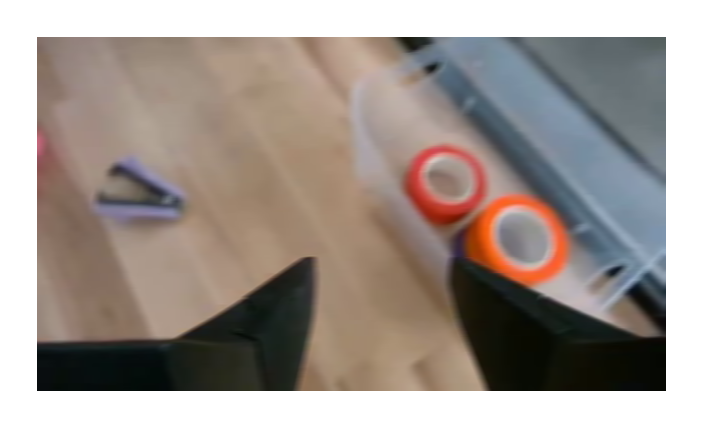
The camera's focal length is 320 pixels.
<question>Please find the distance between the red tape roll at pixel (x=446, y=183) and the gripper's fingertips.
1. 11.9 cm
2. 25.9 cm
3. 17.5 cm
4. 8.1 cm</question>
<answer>3. 17.5 cm</answer>
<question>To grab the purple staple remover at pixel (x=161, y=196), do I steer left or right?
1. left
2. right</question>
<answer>1. left</answer>
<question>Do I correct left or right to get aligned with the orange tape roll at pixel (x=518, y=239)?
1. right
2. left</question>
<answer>1. right</answer>
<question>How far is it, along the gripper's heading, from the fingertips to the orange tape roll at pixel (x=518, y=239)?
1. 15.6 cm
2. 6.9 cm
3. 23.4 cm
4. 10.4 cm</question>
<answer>4. 10.4 cm</answer>
